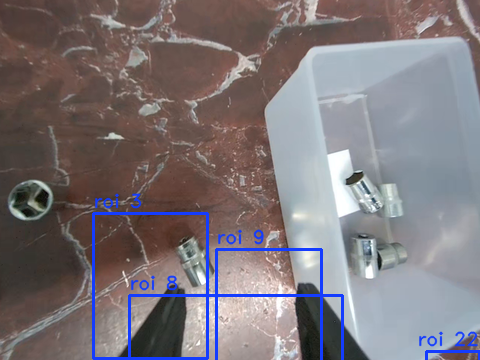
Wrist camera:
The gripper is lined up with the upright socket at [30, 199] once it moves 100 millimeters to the left and 14 millimeters up.
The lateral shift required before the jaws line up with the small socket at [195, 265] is 28 millimeters to the left.
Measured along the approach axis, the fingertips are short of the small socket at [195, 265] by 50 millimeters.
